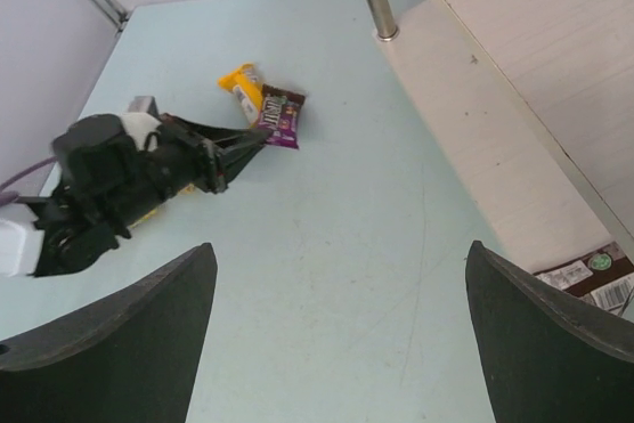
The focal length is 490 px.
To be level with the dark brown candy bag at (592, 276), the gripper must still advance 13.2 cm.
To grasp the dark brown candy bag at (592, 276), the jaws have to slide right.
